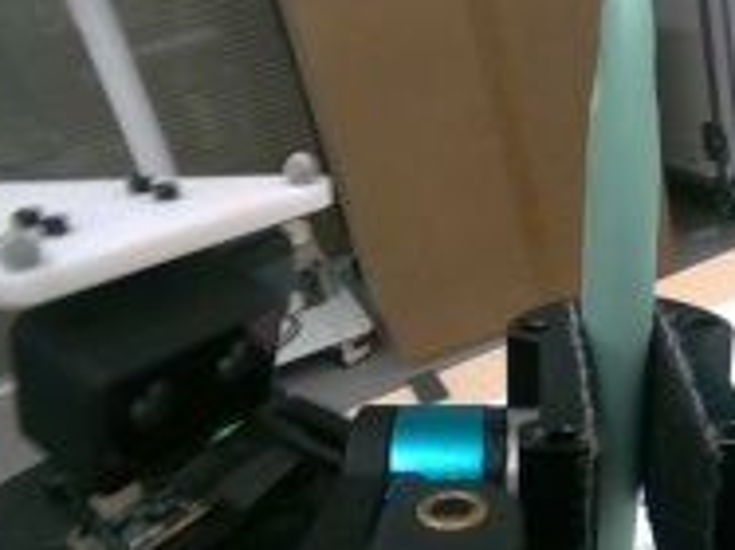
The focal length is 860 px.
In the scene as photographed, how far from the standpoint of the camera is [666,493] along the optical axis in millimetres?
89

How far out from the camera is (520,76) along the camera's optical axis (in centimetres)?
186.6

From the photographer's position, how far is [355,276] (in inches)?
93.70

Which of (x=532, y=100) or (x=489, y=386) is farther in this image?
(x=532, y=100)

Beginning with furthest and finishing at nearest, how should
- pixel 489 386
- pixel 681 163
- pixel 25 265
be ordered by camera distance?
pixel 681 163
pixel 489 386
pixel 25 265

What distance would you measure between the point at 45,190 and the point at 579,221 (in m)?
1.908

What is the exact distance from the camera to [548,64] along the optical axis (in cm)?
186.9

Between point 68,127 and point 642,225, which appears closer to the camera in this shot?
point 642,225

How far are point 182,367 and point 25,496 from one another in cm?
4.6

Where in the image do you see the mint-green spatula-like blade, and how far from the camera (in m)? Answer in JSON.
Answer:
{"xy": [619, 225], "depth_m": 0.093}

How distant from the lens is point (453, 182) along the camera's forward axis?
1915mm

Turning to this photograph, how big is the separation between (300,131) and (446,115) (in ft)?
2.295

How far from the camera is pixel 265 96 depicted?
2.423 m

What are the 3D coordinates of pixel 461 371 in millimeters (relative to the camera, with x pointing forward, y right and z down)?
(593, 67, 67)

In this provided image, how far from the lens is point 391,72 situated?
1830mm

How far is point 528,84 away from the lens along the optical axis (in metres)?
1.873

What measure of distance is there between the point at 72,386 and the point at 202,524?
0.122 ft

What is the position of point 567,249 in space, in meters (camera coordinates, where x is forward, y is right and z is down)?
(2.003, 0.480, -0.063)
